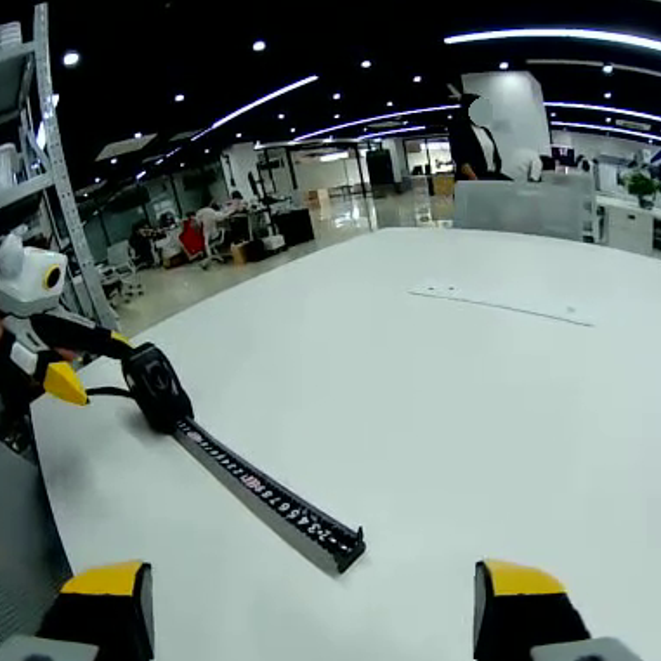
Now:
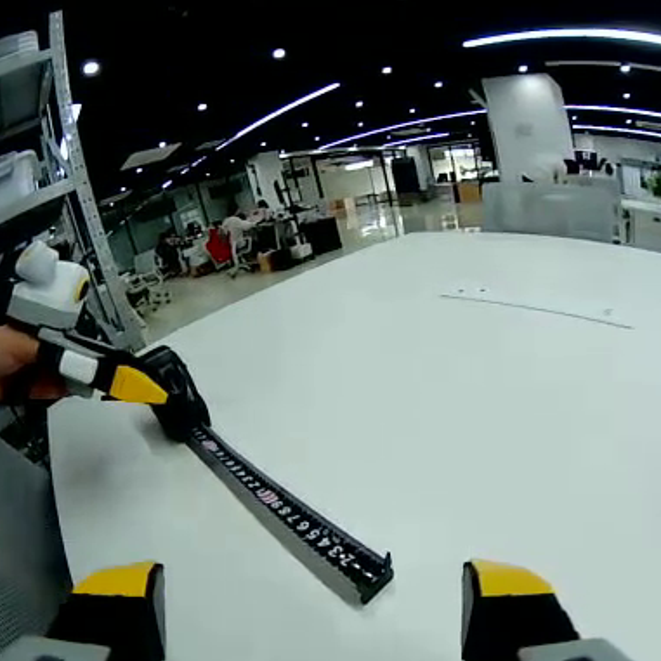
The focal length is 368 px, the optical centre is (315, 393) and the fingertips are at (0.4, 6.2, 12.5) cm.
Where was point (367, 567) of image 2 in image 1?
[343, 540]
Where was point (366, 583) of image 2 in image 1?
[342, 554]
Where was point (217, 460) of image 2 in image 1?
[202, 450]
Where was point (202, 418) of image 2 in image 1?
[186, 412]
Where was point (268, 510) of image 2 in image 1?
[253, 495]
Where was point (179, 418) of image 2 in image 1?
[165, 412]
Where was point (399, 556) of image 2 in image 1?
[372, 532]
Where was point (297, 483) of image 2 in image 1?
[279, 470]
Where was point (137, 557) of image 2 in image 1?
[125, 555]
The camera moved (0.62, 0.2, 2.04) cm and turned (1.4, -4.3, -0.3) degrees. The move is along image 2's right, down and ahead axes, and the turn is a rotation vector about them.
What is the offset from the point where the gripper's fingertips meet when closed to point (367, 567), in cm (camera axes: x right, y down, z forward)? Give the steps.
In image 1: (343, 540)
Lens distortion: too large to triangulate
Estimated depth ≈ 17.6 cm
Right of the camera ≈ 2.7 cm
Down from the camera ≈ 9.1 cm
Offset = (right, down, depth) - fingertips = (2.7, 9.1, 17.6) - (0.4, 6.2, 12.5) = (2.3, 2.9, 5.1) cm
Between the fingers? no
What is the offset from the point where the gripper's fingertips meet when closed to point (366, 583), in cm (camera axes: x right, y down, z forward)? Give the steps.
In image 1: (342, 554)
Lens distortion: too large to triangulate
Estimated depth ≈ 16.7 cm
Right of the camera ≈ 2.6 cm
Down from the camera ≈ 9.6 cm
Offset = (right, down, depth) - fingertips = (2.6, 9.6, 16.7) - (0.4, 6.2, 12.5) = (2.2, 3.4, 4.2) cm
Between the fingers? no
